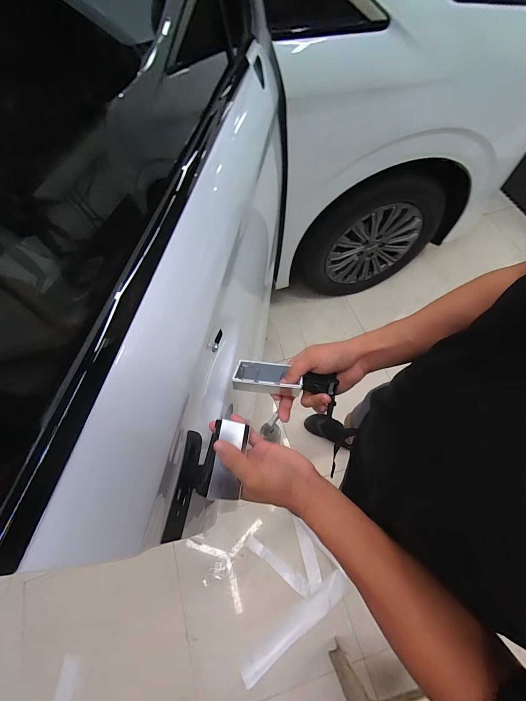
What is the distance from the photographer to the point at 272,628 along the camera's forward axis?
1.075 metres

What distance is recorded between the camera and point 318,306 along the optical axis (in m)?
1.710

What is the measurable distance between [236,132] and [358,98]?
36.7cm

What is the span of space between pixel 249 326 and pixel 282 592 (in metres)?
1.155

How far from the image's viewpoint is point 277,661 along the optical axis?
1.030 m

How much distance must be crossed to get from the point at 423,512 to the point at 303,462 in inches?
6.11

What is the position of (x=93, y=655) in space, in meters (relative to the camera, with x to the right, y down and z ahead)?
(-0.655, 1.180, 1.144)

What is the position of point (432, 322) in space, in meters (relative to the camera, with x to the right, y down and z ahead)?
(0.236, -0.038, 0.411)

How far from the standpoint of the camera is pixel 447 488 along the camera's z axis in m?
0.364

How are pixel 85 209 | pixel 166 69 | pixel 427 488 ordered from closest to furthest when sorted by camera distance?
pixel 427 488 → pixel 166 69 → pixel 85 209

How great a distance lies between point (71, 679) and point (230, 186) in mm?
1892

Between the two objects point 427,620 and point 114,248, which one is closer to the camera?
point 427,620

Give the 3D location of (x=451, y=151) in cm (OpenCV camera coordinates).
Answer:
(73.7, -78.0, 115.7)

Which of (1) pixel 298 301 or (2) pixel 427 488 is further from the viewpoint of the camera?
(1) pixel 298 301

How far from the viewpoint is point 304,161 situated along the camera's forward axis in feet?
3.328

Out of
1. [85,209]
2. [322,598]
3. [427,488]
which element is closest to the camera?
[427,488]

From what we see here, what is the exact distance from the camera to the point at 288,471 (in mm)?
362

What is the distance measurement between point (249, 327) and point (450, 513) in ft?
4.264

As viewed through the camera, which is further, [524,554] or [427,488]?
[427,488]

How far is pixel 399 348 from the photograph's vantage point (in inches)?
16.29

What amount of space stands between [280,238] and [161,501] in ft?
3.815

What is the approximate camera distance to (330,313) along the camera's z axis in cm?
172.7

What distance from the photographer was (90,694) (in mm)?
1069
